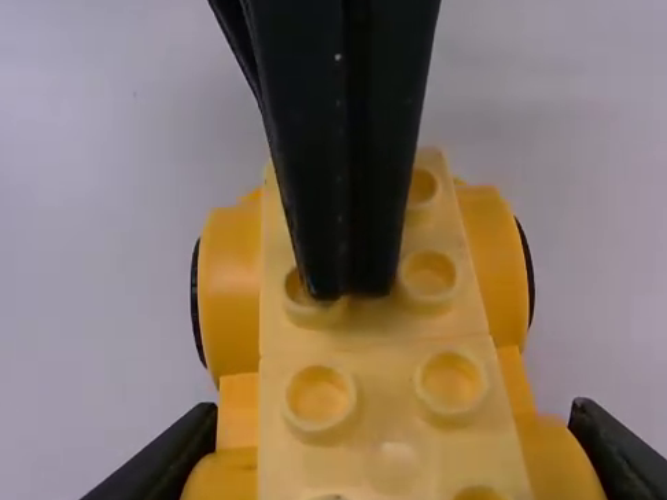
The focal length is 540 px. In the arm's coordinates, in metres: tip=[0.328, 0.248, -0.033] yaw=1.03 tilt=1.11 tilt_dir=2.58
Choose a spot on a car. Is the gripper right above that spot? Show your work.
Car: at (231, 290)
Spot straight below the gripper: (395, 433)
Error right in the picture ≈ -0.026 m
Error up in the picture ≈ 0.015 m
Picture right, in the arm's axes = (cos(yaw), sin(yaw)) = (cos(1.03), sin(1.03)) = (0.515, 0.857)
Picture up, in the arm's axes = (-sin(yaw), cos(yaw)) = (-0.857, 0.515)
Move = error right * picture right + error up * picture up = -0.026 * (0.515, 0.857) + 0.015 * (-0.857, 0.515) = (-0.026, -0.015) m
New position = tip + move = (0.328, 0.248) + (-0.026, -0.015) = (0.302, 0.233) m
Length of the move = sqrt((-0.026)^2 + (-0.015)^2) = 0.030 m
Lined up (within 0.02 m)? 0.030 >= 0.02, so no
